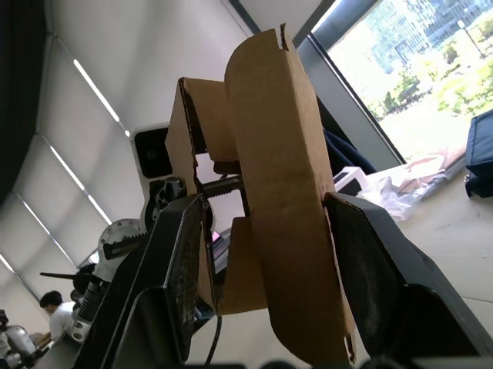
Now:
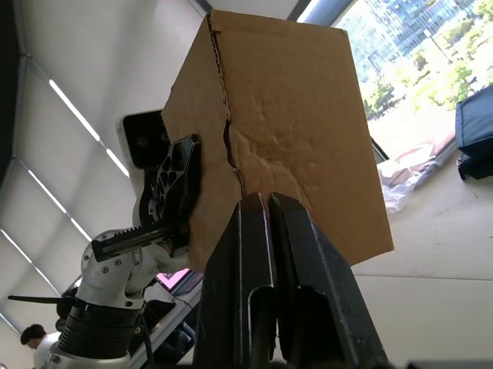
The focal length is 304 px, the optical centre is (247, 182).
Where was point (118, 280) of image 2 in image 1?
hidden
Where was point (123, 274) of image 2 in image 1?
hidden
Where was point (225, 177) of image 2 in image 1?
moved
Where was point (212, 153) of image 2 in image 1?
moved
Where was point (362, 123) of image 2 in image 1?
moved
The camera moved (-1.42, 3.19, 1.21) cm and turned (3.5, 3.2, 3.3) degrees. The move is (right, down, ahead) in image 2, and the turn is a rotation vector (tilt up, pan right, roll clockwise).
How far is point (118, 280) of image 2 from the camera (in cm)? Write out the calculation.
Same point in image 1: hidden, so can't triangulate
Estimated depth ≈ 25.3 cm
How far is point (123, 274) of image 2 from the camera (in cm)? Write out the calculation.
Same point in image 1: hidden, so can't triangulate
Estimated depth ≈ 25.4 cm
